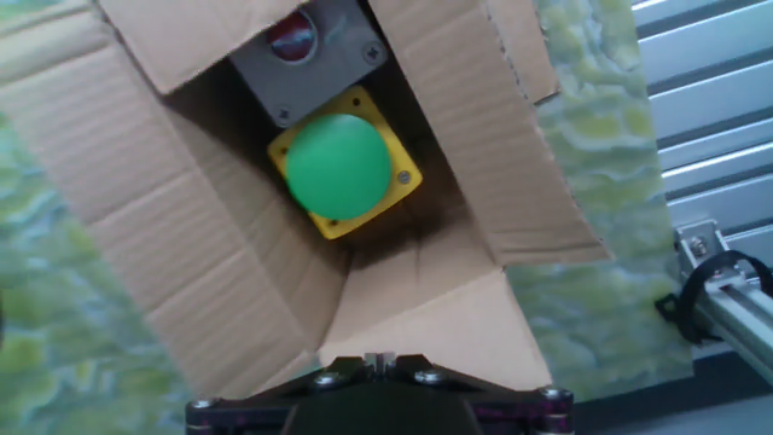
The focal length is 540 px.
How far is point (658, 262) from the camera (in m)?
0.407
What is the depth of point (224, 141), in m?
0.290
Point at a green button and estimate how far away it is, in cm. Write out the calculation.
Pixel: (339, 163)
Opposite edges: (285, 167), (390, 167)
Span in pixels = 390 - 285 = 105 px
Actual span ≈ 5.8 cm
Depth = focal length × actual span / span in pixels = 540 × 5.8 / 105 = 29.8 cm
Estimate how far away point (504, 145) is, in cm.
21.6
